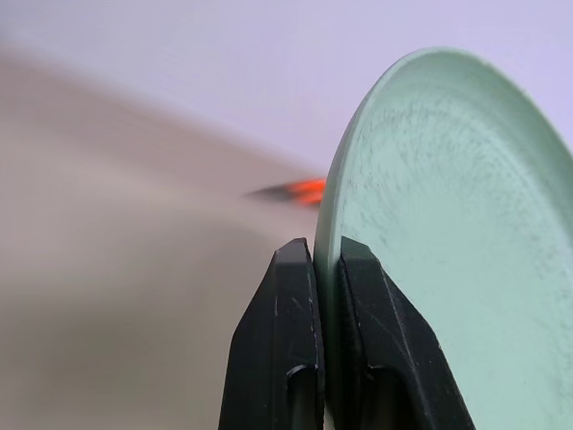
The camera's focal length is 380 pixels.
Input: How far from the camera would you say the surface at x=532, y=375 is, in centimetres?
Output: 16.0 cm
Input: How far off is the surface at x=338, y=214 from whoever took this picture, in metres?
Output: 0.085 m
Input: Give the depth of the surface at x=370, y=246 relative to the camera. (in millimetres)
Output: 126 mm
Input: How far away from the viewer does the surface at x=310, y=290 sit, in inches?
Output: 2.9 in
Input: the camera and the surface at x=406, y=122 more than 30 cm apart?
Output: no
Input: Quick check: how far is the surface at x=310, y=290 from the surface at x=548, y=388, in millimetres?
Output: 156 mm
